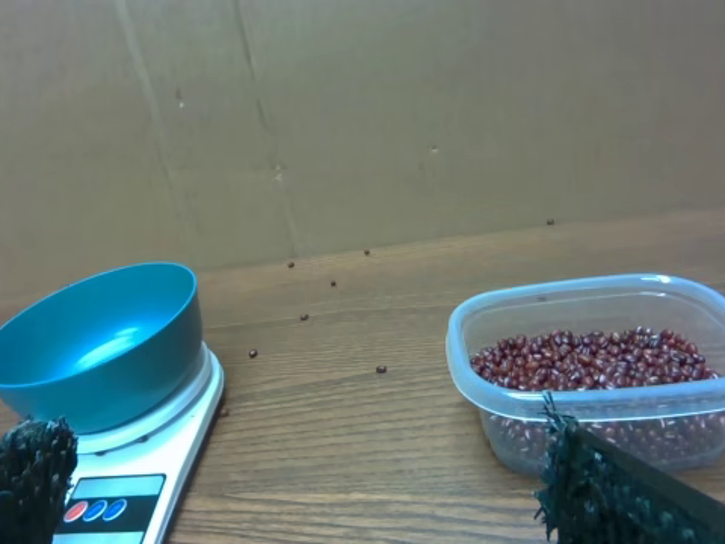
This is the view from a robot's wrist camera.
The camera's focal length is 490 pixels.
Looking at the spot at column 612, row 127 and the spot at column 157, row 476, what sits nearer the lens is the spot at column 157, row 476.
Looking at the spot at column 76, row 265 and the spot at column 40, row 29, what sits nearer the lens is the spot at column 40, row 29.
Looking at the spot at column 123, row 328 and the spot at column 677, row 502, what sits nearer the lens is the spot at column 677, row 502.
